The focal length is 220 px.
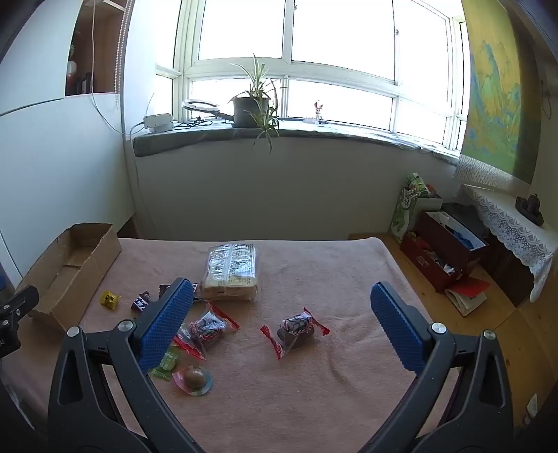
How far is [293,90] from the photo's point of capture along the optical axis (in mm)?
1305

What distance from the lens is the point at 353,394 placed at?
0.18 meters

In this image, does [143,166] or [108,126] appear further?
[143,166]

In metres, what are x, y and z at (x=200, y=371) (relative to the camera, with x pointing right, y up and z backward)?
(-0.093, -0.177, -0.193)

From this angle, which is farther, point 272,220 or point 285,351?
point 272,220

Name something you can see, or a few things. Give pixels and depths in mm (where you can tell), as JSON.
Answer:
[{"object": "empty cardboard box", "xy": [70, 265]}, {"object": "pink cloth", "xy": [314, 366], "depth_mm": 214}, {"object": "green bag", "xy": [408, 209], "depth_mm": 818}, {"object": "potted plant", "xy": [253, 105], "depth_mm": 685}, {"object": "yellow candy", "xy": [110, 300], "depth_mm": 254}]

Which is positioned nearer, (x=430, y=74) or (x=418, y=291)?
(x=418, y=291)

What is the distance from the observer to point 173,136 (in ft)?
2.22

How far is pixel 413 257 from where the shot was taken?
777 mm

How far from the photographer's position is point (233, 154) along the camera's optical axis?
73.1cm

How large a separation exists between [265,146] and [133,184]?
0.57 meters

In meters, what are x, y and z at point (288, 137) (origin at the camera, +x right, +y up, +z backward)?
(0.033, 0.295, -0.724)

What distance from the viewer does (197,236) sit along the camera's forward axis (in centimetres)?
85.3

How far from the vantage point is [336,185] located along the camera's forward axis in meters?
0.83

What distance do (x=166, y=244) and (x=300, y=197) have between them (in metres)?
0.55

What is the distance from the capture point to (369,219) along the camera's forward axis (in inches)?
36.41

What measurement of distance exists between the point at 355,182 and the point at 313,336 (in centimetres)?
70.2

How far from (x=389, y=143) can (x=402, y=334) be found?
87.3 centimetres
